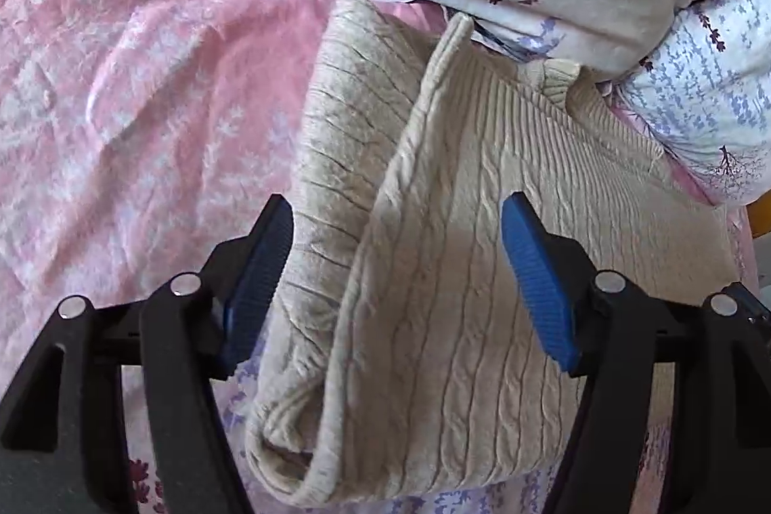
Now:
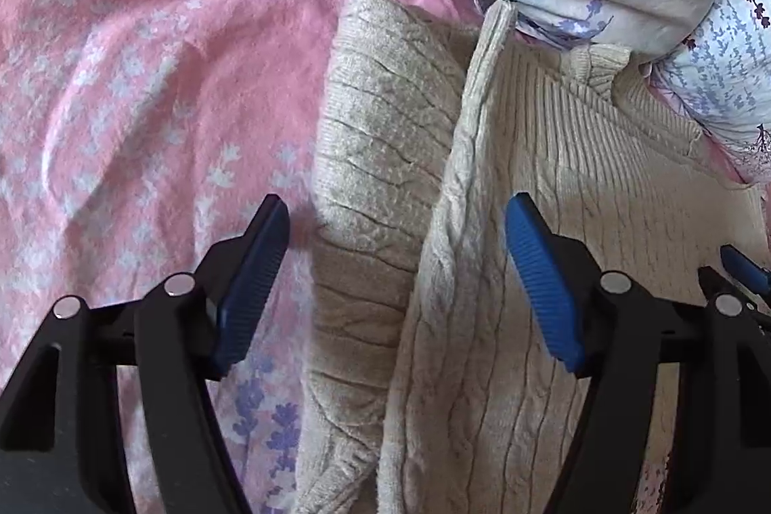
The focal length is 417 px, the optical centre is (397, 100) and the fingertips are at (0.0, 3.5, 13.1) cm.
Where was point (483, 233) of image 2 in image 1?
[429, 187]
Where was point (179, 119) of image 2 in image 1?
[199, 82]
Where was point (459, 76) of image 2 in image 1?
[420, 69]
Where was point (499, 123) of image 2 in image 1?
[451, 107]
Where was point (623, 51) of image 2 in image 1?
[574, 65]
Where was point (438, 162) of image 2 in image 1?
[397, 131]
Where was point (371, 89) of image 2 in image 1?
[348, 69]
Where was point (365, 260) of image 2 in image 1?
[333, 192]
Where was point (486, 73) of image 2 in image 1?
[441, 66]
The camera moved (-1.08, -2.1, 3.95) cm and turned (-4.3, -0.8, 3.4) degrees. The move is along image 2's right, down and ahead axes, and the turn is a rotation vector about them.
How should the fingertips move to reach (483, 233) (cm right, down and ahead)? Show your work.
Match in image 1: (429, 187)
Lens distortion: small
With the camera's turn undone = (429, 187) rotated by (4.3, 0.8, -3.4) degrees = (439, 153)
Parallax in y = 153 − 233 = -80 px
Pixels from centre = 153 − 100 = 53 px
Depth = (focal length × move down − pixels from centre × move ahead) / parallax = (417 × (-2.1) − 53 × 3.95) / (-80) = (-875.7 − 209.35) / (-80) = -1085.05 / (-80) = 13.6 cm
Right of the camera ≈ 2.9 cm
Down from the camera ≈ 4.5 cm
From the fingertips = (right, down, depth) − fingertips = (2.9, 4.5, 13.6) − (0.0, 3.5, 13.1) = (2.9, 1.0, 0.5) cm
Between the fingers? maybe
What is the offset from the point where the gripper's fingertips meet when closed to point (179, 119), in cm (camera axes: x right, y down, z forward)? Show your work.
Match in image 1: (199, 82)
Lens distortion: large, but it has little effect on this depth
With the camera's turn undone = (199, 82) rotated by (4.3, 0.8, -3.4) degrees = (203, 62)
Parallax in y = 62 − 119 = -57 px
Pixels from centre = 62 − 100 = -38 px
Depth = (focal length × move down − pixels from centre × move ahead) / parallax = (417 × (-2.1) − (-38) × 3.95) / (-57) = (-875.7 − (-150.1)) / (-57) = -725.6 / (-57) = 12.7 cm
Right of the camera ≈ -7.4 cm
Down from the camera ≈ 0.6 cm
From the fingertips = (right, down, depth) − fingertips = (-7.4, 0.6, 12.7) − (0.0, 3.5, 13.1) = (-7.4, -2.9, -0.4) cm
Between the fingers? no
